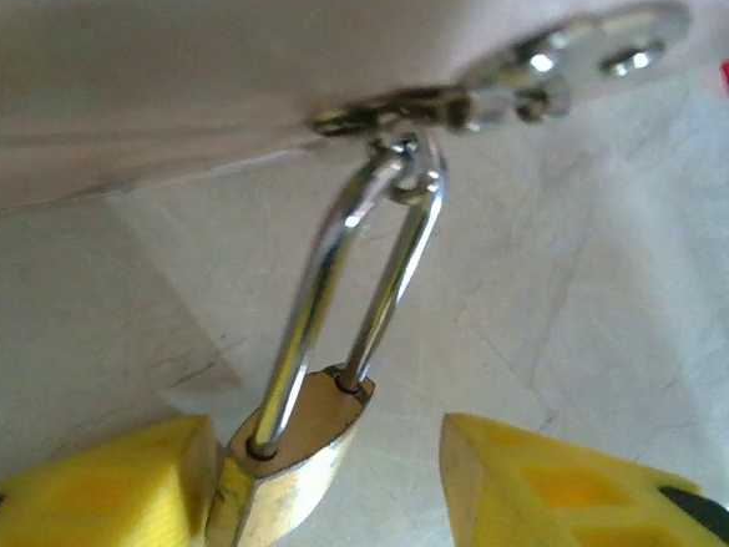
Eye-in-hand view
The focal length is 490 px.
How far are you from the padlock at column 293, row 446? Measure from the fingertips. about 1.7 centimeters
